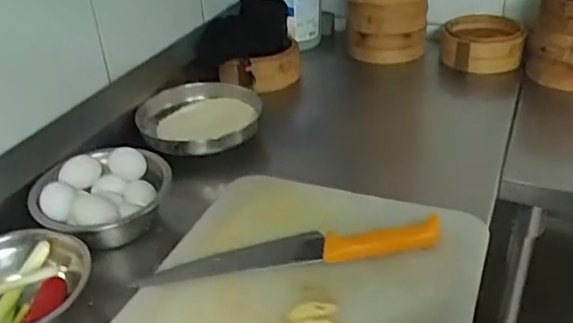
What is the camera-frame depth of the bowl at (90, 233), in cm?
76.3
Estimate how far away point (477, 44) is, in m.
1.113
